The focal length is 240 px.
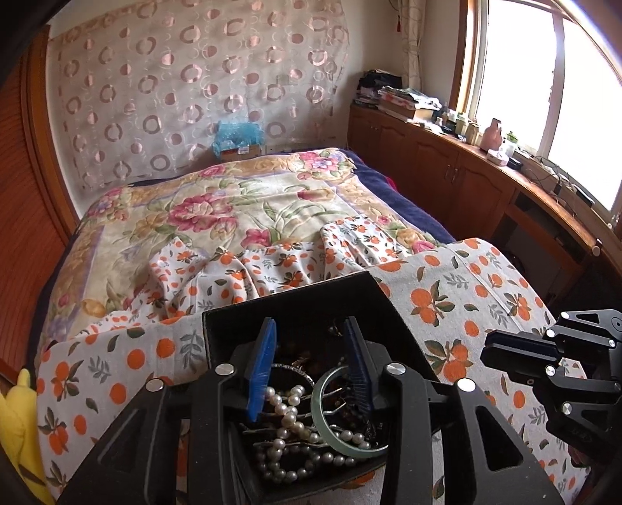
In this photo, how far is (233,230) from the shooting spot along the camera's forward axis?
74.6 cm

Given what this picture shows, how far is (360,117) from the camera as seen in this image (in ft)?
5.528

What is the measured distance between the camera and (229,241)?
2.307 ft

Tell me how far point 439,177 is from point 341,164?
62.3 centimetres

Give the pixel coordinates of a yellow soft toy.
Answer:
(19, 411)

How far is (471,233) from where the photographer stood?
44.46 inches

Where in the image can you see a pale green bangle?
[326,430]

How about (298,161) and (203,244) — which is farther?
(298,161)

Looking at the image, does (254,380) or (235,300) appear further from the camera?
(235,300)

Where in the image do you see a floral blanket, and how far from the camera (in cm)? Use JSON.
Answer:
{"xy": [233, 206], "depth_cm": 85.4}

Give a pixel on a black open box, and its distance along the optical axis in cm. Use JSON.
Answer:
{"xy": [295, 298], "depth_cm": 16.7}

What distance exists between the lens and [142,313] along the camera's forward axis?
0.463m

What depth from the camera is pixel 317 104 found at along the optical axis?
63.19 inches

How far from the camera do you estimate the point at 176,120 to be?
1.289m

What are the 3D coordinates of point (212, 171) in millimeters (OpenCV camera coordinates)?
(-482, -452, 1037)

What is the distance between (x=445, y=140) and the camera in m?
1.089

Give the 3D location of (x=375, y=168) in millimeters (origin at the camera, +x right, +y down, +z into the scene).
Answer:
(519, -770, 1754)

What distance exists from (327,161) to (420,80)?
125.0 centimetres

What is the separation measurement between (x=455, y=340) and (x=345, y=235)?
21.81 inches

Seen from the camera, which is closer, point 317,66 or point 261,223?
point 261,223

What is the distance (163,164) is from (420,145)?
6.005 ft

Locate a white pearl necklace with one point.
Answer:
(289,417)
